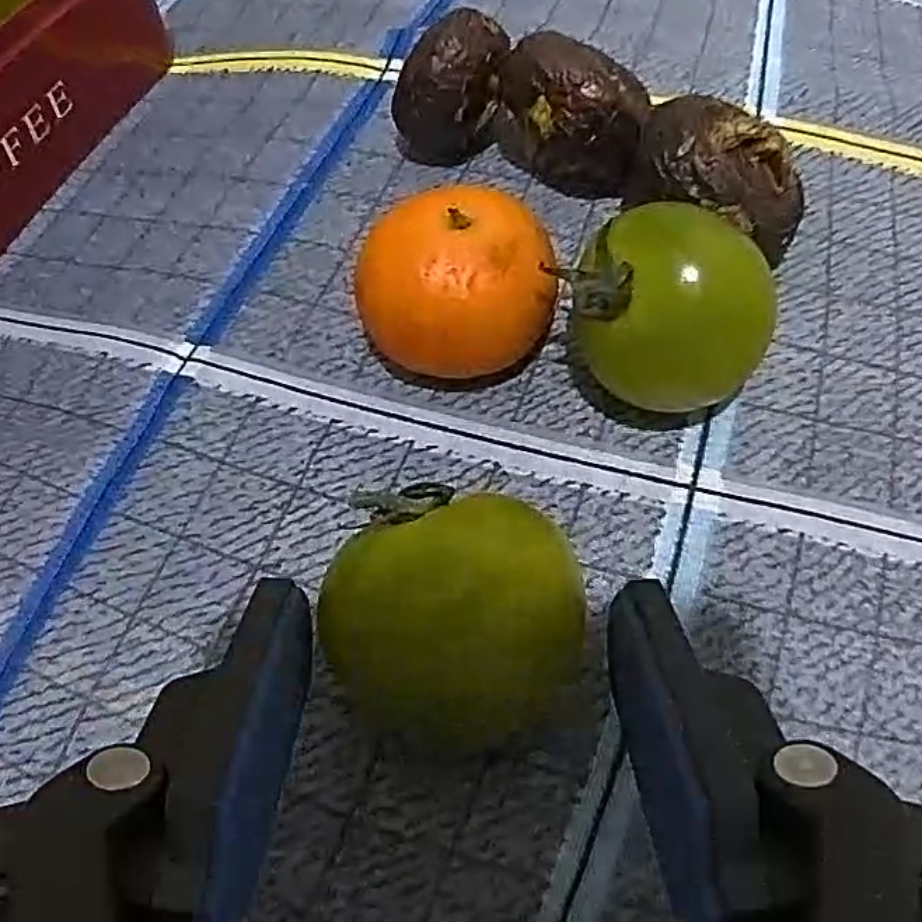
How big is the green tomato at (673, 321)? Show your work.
True size ~ 3.6 cm
Edges: (673, 202), (673, 414)
Apparent size = 414 - 202 = 212 px
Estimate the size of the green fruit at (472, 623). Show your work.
True size ~ 3.4 cm
Edges: (319, 603), (583, 638)
Apparent size = sqrt((583 - 319)**2 + (638 - 603)**2) = 266 px
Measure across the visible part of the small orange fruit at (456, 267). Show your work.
True size ~ 3.6 cm
Edges: (456, 185), (456, 379)
Apparent size = 379 - 185 = 194 px
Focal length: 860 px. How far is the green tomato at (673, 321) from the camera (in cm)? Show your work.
Depth = focal length * true size / apparent size = 860 * 3.6 / 212 = 14.6 cm
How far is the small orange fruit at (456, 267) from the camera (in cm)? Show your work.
Depth = focal length * true size / apparent size = 860 * 3.6 / 194 = 16.0 cm
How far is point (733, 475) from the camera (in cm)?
14.7
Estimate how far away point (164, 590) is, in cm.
14.2
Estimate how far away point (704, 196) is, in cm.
15.9
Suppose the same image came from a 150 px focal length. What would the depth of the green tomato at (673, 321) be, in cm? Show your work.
Depth = focal length * true size / apparent size = 150 * 3.6 / 212 = 2.5 cm
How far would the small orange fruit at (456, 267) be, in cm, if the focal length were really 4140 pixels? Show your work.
Depth = focal length * true size / apparent size = 4140 * 3.6 / 194 = 76.8 cm
